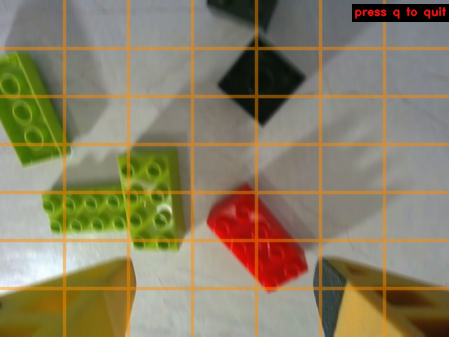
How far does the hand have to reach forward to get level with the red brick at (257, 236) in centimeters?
6.1
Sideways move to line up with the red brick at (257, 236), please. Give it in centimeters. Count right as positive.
+1.9
